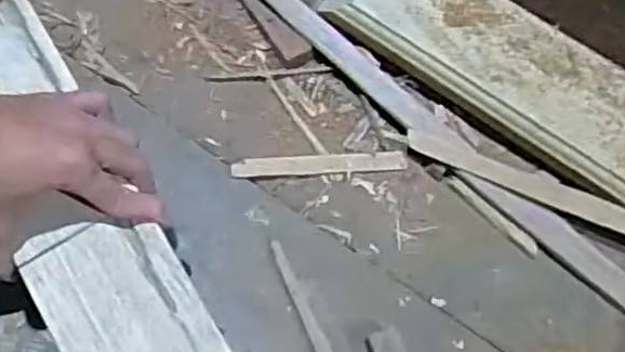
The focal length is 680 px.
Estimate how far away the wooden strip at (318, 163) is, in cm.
54.8
